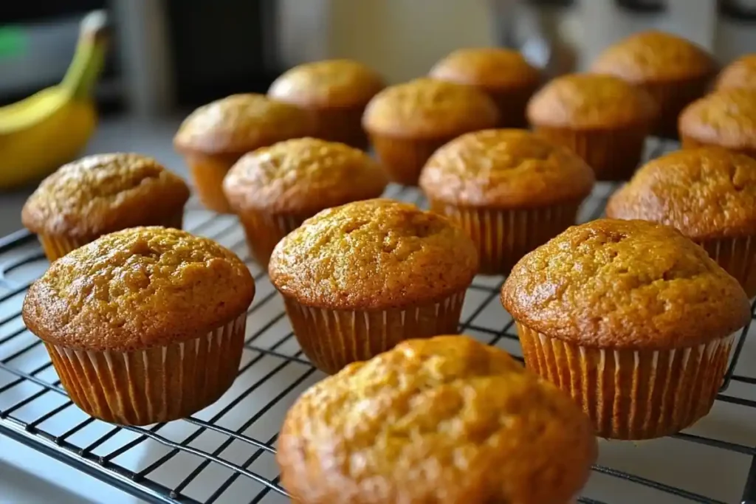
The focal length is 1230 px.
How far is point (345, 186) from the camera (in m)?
0.455
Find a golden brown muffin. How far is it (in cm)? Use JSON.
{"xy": [628, 323], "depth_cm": 34.6}
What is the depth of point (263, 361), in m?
0.423
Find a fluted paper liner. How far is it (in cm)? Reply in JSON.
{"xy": [632, 382], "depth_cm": 35.8}
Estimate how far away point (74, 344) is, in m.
0.363
